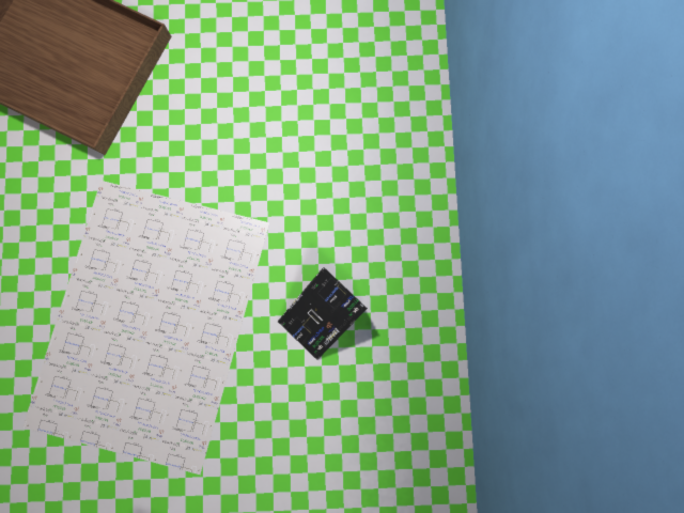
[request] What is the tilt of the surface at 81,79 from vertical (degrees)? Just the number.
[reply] 90
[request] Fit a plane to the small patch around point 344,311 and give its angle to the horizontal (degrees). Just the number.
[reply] 34
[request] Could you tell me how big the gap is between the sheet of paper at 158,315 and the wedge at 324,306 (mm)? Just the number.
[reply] 39
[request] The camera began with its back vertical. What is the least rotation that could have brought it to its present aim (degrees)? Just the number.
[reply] 83
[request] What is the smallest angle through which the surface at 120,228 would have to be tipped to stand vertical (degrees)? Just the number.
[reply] 90
